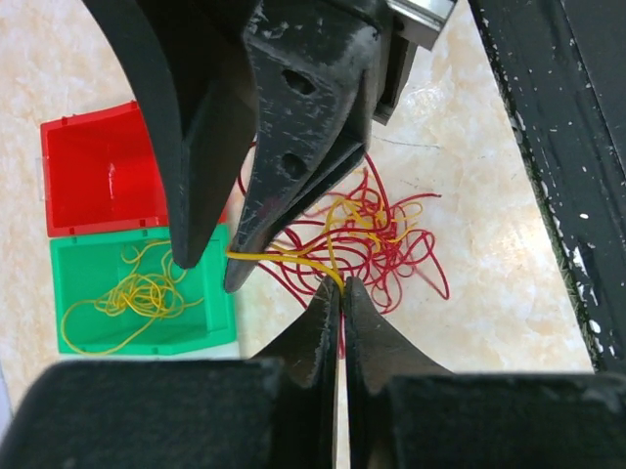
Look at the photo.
Can you tell how far the surface at (122, 322) is from the camera, in cm? A rough figure will do.

48

How far is the surface at (48, 100) away from the surface at (122, 322), in cm? A rough figure will do.

31

How far is the surface at (48, 100) from me, looking through this camera, in cm? A rough figure will do.

56

If I'm looking through this camera, how far away is the surface at (310, 327), in cm? A rough figure will do.

10

Which of the two, the surface at (367, 302) or the surface at (460, 389), is further from the camera?

surface at (367, 302)

